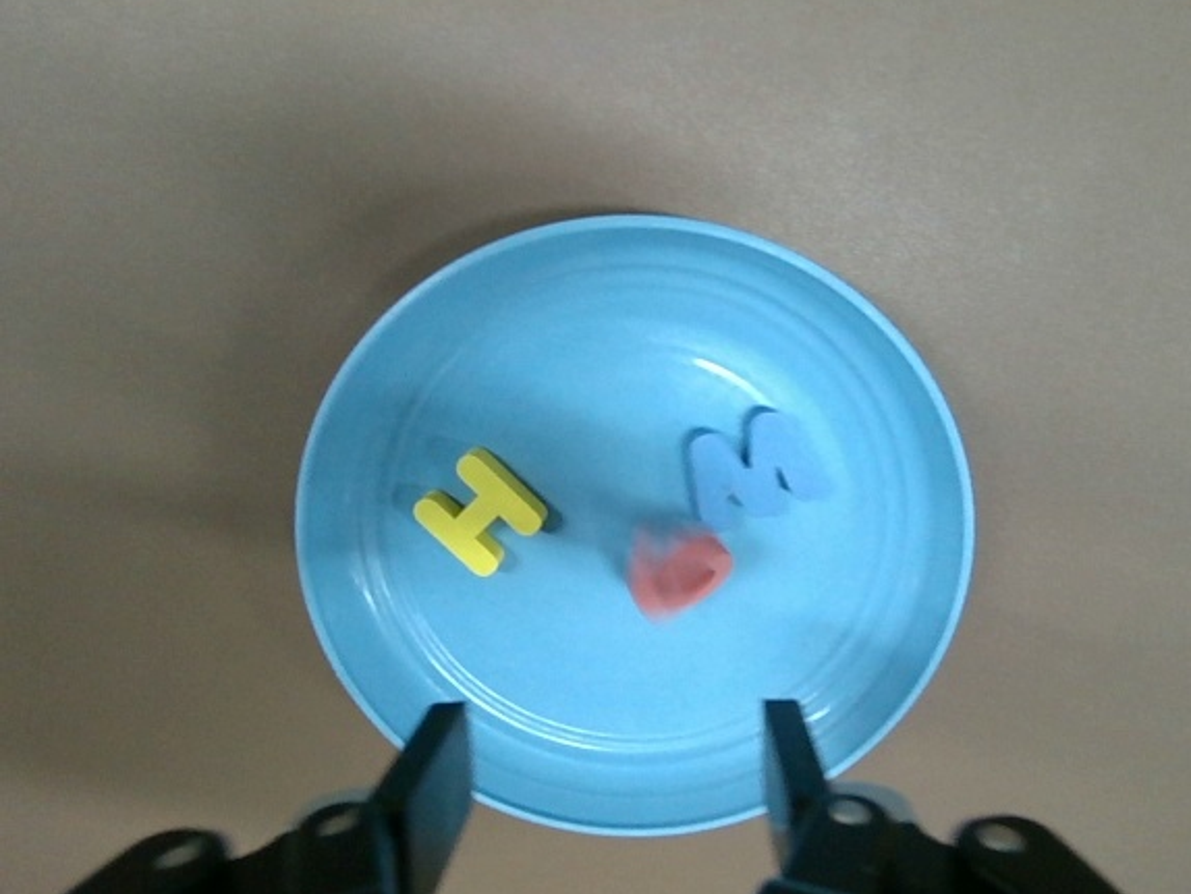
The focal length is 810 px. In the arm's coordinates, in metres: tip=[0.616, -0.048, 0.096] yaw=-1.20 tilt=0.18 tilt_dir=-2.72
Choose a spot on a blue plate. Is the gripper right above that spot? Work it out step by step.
Blue plate: pixel (577, 345)
Going straight down, the gripper lands at: (628, 543)
Error right in the picture: about -0.013 m
Error up in the picture: about 0.064 m
Picture right, in the arm's axes = (cos(yaw), sin(yaw)) = (cos(-1.20), sin(-1.20)) = (0.362, -0.932)
Picture up, in the arm's axes = (-sin(yaw), cos(yaw)) = (0.932, 0.362)
Move = error right * picture right + error up * picture up = -0.013 * (0.362, -0.932) + 0.064 * (0.932, 0.362) = (0.055, 0.035) m
Goal = tip + move = (0.616, -0.048) + (0.055, 0.035) = (0.671, -0.013) m
Distance to move = sqrt(0.055^2 + 0.035^2) = 0.065 m
Lined up (within 0.02 m)? 0.065 >= 0.02, so no
